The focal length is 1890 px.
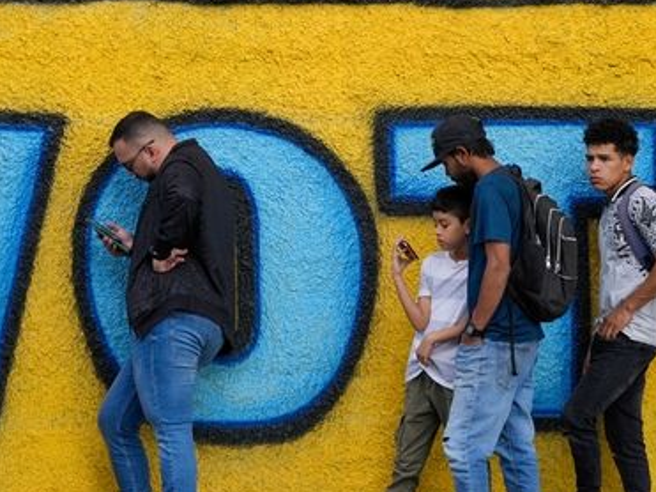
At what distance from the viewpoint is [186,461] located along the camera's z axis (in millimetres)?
7627

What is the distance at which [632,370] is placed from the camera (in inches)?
301

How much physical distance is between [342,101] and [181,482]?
1748 mm

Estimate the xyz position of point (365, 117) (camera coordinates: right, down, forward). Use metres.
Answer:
(0.16, -0.55, 8.05)

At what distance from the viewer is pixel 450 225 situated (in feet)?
25.0

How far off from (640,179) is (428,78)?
3.27 feet

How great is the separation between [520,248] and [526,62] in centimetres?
109

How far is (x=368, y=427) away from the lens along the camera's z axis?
26.3 feet

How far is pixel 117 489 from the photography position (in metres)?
8.10

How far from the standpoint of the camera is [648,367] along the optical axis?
7.87 m

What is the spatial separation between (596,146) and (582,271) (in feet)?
2.03

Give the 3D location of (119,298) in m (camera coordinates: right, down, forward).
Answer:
(-0.89, 0.22, 8.07)

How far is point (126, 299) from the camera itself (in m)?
7.92

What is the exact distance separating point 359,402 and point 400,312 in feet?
1.38

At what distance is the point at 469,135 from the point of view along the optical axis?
24.0 feet

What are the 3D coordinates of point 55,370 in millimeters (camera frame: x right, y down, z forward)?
(-1156, 529, 8068)

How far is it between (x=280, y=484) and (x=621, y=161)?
6.50 ft

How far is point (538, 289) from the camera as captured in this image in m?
7.30
